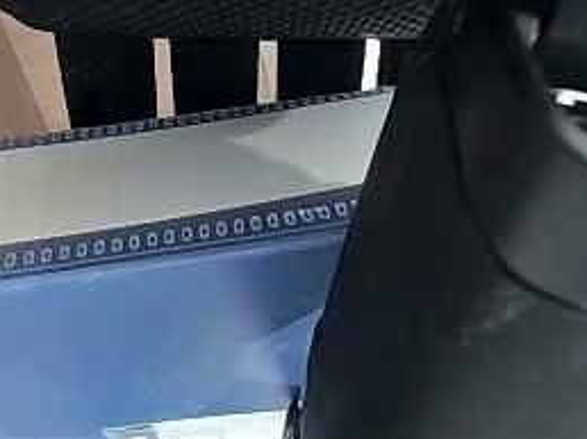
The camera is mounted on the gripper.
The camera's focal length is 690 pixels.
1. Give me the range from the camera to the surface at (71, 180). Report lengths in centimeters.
10.8cm.
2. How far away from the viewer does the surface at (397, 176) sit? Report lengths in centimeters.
6.7cm.
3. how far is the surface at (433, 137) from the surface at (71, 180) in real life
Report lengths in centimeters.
6.6cm.
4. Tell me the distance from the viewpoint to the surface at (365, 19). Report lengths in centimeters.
9.2cm.
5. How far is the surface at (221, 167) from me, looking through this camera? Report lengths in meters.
0.105m.
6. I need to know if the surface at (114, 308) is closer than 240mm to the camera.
Yep.
